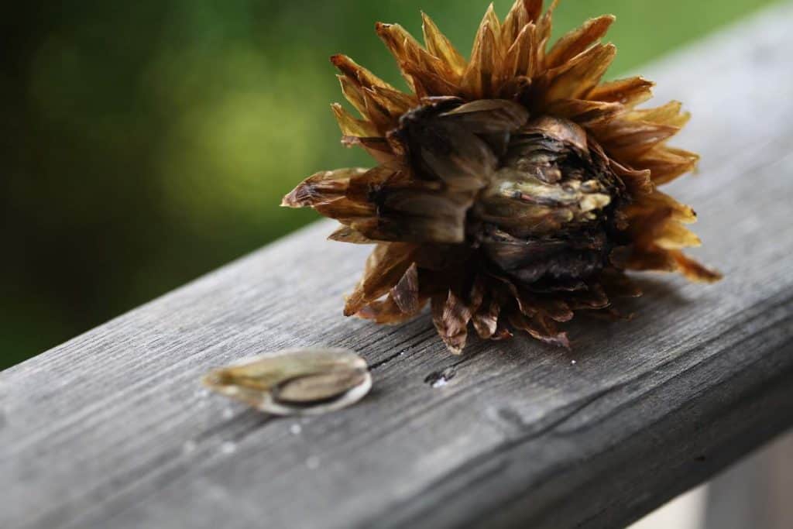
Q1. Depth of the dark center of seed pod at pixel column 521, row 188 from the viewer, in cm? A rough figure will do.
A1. 17 cm from the camera.

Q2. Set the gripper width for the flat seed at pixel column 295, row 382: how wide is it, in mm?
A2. Close to 7 mm.

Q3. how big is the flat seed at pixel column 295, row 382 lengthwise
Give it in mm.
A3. 19 mm, roughly.

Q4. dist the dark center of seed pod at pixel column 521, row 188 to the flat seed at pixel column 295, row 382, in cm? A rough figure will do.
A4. I'd say 4 cm.

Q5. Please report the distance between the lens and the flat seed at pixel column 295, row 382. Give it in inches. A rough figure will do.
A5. Close to 6 in.

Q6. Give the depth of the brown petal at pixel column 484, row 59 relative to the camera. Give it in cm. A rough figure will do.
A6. 17 cm from the camera.

